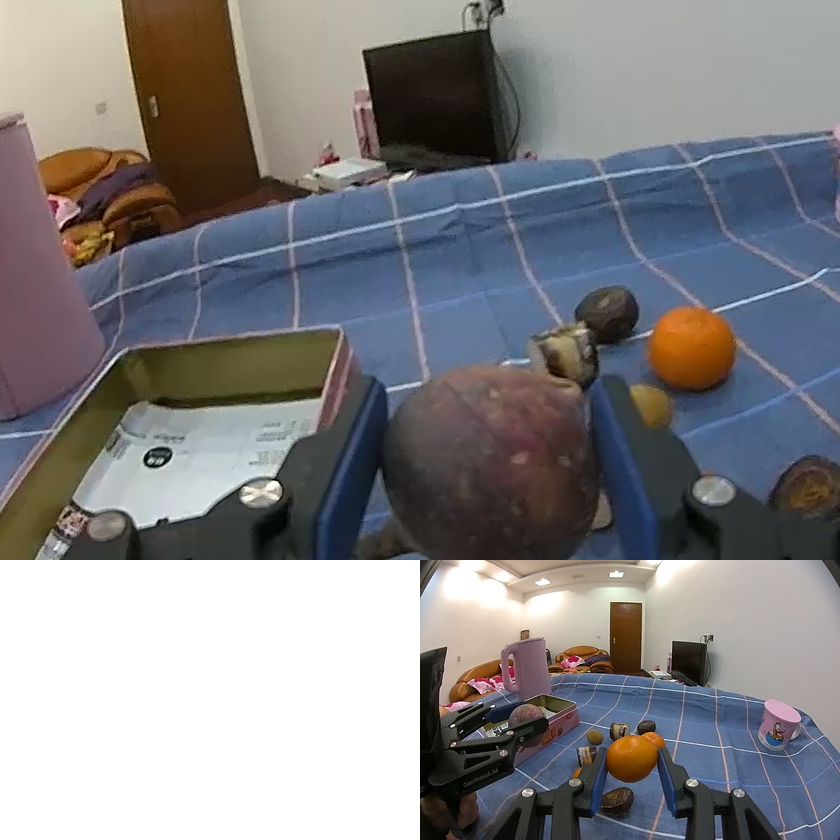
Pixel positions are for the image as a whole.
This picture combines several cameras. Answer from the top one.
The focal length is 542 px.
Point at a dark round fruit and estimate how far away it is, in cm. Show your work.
Location: (608, 313)
Edge pixels: (590, 292), (630, 335)
Apparent size = sqrt((630 - 590)^2 + (335 - 292)^2) = 59 px
Real size: about 3.6 cm
Depth = focal length * real size / apparent size = 542 * 3.6 / 59 = 33.1 cm
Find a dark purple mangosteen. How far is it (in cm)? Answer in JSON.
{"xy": [494, 480], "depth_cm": 9.1}
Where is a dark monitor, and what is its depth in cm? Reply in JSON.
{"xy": [436, 99], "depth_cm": 186.1}
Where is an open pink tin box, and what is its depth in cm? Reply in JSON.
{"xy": [61, 480], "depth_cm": 18.8}
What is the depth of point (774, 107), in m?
1.075
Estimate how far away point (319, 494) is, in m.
0.076
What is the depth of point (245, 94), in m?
4.047
